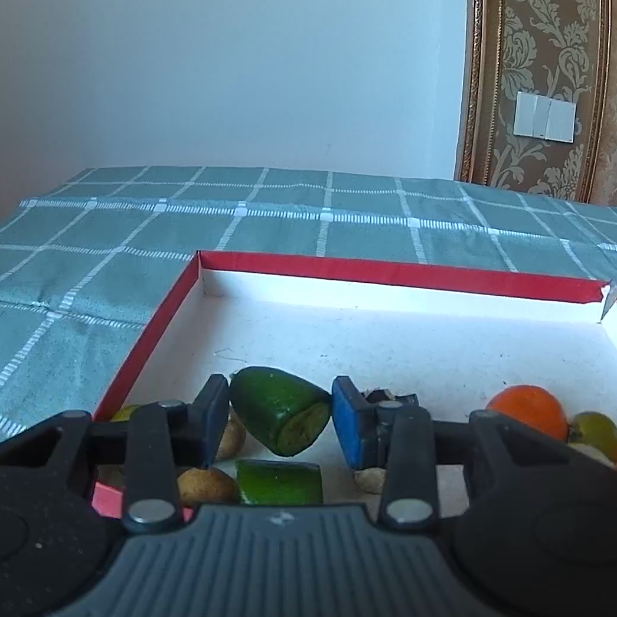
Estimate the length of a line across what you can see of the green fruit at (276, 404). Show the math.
Actual span ~ 2.6 cm
Endpoints: (257, 440), (293, 375)
Apparent span = sqrt((293 - 257)**2 + (440 - 375)**2) = 74 px
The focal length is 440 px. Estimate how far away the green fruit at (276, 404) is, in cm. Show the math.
Distance from the camera = focal length * actual span / apparent span = 440 * 2.6 / 74 = 15.5 cm
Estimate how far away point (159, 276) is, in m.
0.343
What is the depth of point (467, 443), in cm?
8.5
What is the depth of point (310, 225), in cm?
44.0
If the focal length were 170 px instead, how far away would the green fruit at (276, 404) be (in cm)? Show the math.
Distance from the camera = focal length * actual span / apparent span = 170 * 2.6 / 74 = 6.0 cm
